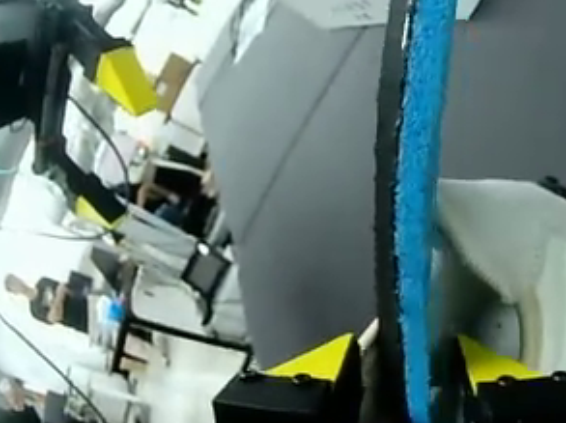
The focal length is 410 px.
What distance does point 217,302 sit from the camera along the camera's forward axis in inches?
76.92

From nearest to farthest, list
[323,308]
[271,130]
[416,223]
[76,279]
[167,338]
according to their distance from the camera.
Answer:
[416,223] → [323,308] → [271,130] → [167,338] → [76,279]

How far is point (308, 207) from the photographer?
1.460 feet

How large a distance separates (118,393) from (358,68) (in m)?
5.30

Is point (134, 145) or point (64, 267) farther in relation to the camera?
point (64, 267)

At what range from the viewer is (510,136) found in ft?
0.75

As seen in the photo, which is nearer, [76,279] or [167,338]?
[167,338]

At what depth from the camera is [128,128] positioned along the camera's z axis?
4265 mm

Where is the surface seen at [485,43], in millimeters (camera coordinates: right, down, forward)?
(156, -137, 279)

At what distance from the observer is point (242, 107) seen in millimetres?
926

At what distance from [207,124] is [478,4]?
105.3 centimetres

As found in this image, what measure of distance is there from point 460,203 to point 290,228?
372mm

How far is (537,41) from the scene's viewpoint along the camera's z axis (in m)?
0.23

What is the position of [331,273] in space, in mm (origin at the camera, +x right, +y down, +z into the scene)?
(42, 55, 361)

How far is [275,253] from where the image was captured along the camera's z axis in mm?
480

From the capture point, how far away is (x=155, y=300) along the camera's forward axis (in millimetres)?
2411

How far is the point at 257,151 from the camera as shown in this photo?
0.68 meters

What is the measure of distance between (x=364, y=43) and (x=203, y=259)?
5.388 feet

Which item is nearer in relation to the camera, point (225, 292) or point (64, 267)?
point (225, 292)

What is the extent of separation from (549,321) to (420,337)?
1.44 inches

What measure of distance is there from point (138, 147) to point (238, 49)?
337.0 centimetres

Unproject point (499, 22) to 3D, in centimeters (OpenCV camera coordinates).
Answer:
(16.6, -15.5, 27.1)

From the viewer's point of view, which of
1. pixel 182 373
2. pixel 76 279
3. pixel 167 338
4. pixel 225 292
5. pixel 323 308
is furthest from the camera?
pixel 76 279
